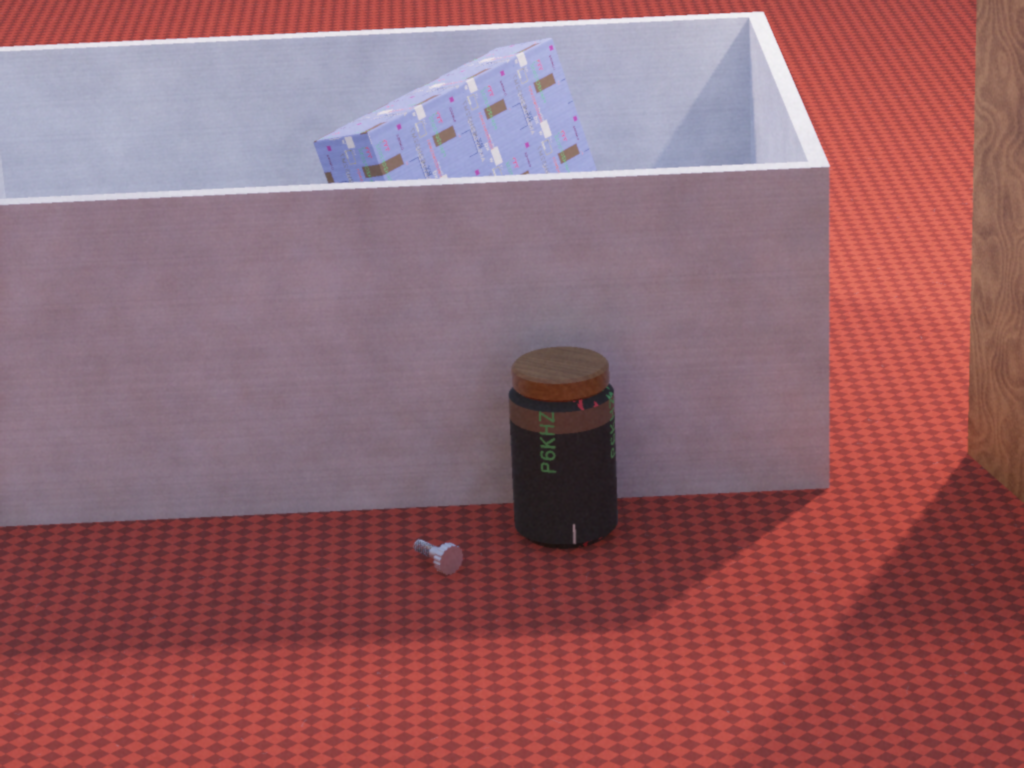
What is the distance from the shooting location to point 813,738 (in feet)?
4.87

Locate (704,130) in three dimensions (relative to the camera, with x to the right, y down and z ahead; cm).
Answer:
(14.8, -19.5, 210.5)

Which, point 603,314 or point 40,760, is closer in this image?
point 40,760

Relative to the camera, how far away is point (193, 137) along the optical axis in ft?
6.89

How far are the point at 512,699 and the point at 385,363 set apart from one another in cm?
29.8

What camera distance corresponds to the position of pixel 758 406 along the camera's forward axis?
177.1cm

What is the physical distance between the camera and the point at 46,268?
5.666ft

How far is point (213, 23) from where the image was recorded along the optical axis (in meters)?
3.04

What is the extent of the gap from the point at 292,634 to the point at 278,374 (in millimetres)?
202

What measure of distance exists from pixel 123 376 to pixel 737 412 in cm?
39.6

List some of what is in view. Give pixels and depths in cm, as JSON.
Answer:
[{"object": "jar", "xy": [563, 447], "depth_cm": 169.1}]

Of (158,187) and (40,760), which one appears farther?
(158,187)

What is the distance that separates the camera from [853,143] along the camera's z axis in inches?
98.82

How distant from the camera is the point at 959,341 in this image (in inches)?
79.94

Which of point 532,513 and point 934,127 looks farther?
point 934,127

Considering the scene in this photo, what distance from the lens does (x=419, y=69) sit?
2.08 meters

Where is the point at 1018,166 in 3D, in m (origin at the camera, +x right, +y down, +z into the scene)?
(0.314, -0.135, 1.696)

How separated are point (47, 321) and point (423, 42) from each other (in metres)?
0.46
